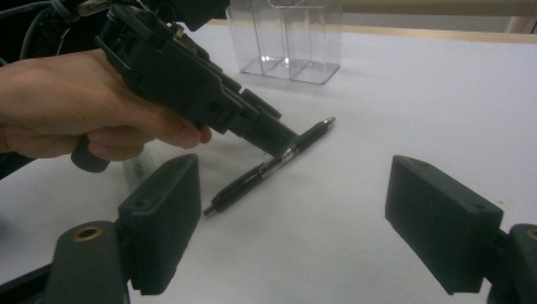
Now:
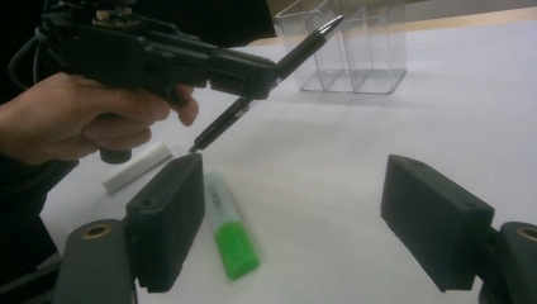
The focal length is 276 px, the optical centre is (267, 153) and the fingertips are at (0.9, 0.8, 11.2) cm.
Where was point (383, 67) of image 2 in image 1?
[319, 60]
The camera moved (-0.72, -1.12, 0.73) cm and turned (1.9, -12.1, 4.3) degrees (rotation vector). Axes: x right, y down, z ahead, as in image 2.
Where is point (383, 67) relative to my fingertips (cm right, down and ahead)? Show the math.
Same point in image 1: (319, 60)
Lens distortion: small
With the camera's turn undone = (319, 60) rotated by (-1.9, 12.1, -4.3) degrees = (374, 59)
Shift in x = 374 - 383 = -9 px, too small to triangulate
Estimated depth ≈ 28.7 cm
Right of the camera = (x - centre x) · depth / focal length = (383 - 267) · 28.7 / 276 = 12.1 cm
Down from the camera = (y - centre y) · depth / focal length = (67 - 153) · 28.7 / 276 = -8.9 cm
From the fingertips = (right, down, depth) - fingertips = (12.1, -8.9, 28.7) - (0.9, 0.8, 11.2) = (11.2, -9.7, 17.5) cm
Between the fingers? no
